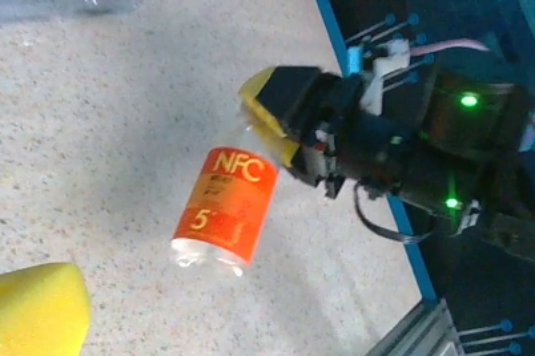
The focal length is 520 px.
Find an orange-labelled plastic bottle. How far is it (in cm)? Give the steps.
Location: (224, 203)
Edges: (207, 261), (256, 130)
Apparent size = sqrt((256 - 207)^2 + (261 - 130)^2) = 140 px
Actual size: about 10.4 cm
Depth = focal length * actual size / apparent size = 520 * 10.4 / 140 = 38.6 cm
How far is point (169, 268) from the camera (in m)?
0.449
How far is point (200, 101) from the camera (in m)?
0.562
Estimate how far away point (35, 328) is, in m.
0.079
